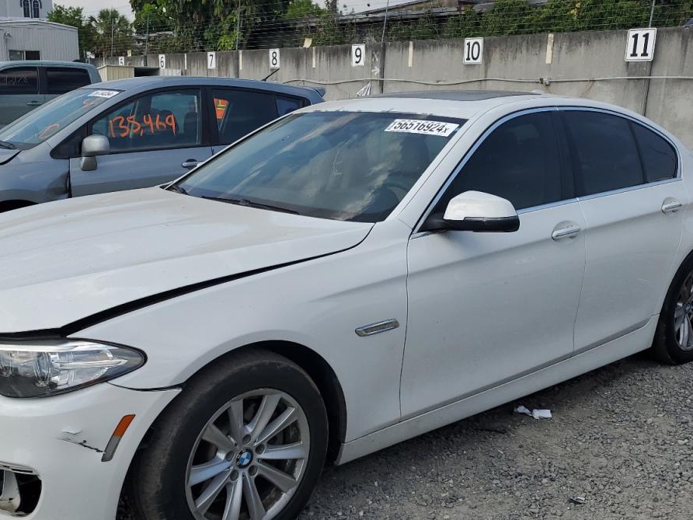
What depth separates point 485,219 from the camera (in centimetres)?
329

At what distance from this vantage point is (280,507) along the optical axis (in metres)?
3.01

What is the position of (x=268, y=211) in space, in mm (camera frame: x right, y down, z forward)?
(-346, -215, 3607)

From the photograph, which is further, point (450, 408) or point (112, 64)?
point (112, 64)

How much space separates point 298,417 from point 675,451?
2058mm

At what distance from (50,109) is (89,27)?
44431mm

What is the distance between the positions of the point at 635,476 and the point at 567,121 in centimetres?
181

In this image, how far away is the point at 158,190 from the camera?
14.0 ft

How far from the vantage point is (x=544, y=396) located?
466 cm

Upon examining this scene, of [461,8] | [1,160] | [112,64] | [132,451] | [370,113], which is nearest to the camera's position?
[132,451]

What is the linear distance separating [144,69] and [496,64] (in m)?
10.7

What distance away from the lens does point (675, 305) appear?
16.1 ft

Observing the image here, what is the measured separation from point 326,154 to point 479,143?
2.37 ft

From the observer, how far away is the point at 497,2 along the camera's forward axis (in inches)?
643

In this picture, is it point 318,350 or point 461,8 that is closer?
point 318,350

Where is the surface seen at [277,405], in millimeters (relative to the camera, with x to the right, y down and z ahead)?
(-250, 529, 2938)

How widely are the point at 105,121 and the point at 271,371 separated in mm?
4284

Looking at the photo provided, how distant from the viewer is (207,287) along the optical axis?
2.79m

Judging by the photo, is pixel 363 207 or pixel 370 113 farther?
pixel 370 113

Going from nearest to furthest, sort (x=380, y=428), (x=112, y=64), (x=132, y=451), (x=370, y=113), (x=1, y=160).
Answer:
(x=132, y=451), (x=380, y=428), (x=370, y=113), (x=1, y=160), (x=112, y=64)

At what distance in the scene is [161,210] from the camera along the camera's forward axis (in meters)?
3.67

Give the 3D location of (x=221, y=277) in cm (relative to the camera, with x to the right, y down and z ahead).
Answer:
(-44, 6, 284)

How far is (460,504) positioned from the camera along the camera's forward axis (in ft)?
11.2
